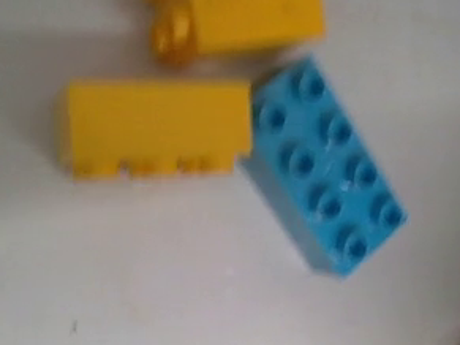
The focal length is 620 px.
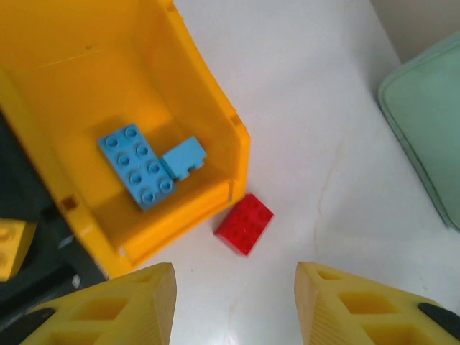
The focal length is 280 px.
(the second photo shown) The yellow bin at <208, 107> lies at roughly 20.5 centimeters from the camera.
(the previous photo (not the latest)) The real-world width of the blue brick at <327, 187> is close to 3.4 centimeters.
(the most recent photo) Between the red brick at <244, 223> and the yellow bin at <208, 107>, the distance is 10.5 centimeters.
